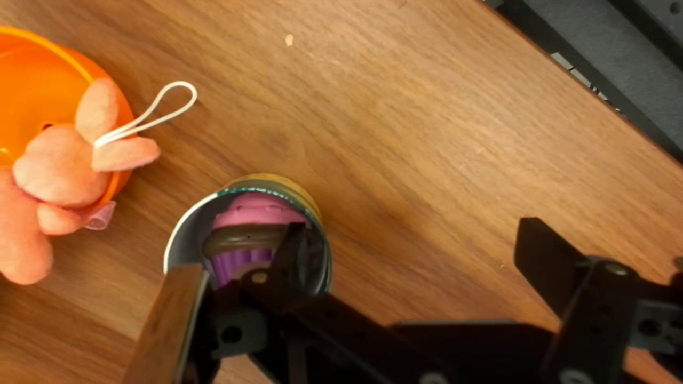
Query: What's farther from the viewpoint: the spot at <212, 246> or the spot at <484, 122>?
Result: The spot at <484, 122>
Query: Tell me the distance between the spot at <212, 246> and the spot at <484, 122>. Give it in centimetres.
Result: 15.5 centimeters
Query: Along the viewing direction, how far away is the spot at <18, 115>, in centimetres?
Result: 18.5 centimeters
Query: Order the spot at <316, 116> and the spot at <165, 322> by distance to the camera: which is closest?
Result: The spot at <165, 322>
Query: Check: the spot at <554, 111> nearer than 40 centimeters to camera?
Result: Yes
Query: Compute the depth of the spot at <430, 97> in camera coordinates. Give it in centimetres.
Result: 21.1 centimeters
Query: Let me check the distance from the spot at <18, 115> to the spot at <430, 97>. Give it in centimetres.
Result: 20.3 centimeters
